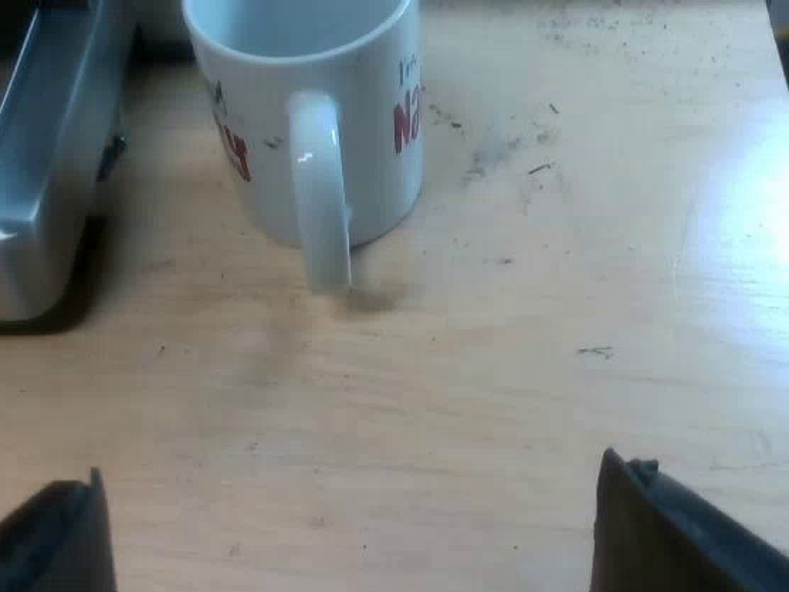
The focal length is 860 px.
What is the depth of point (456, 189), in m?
0.37
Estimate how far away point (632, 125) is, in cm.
37.8
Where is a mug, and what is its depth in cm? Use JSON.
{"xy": [307, 114], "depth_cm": 28.3}
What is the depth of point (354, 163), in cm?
31.9
